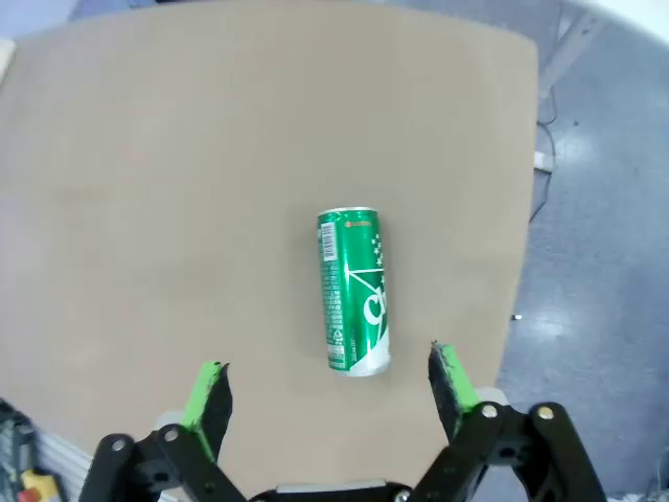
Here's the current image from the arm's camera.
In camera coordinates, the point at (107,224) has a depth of 377 millimeters.
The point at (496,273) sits 330 millimeters from the camera.
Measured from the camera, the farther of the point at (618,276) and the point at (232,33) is the point at (618,276).
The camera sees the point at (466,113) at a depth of 339 millimeters.
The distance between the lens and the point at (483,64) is 340 millimeters.
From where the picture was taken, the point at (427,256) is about 337 millimeters away.
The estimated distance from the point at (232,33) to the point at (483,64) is 282 millimeters.
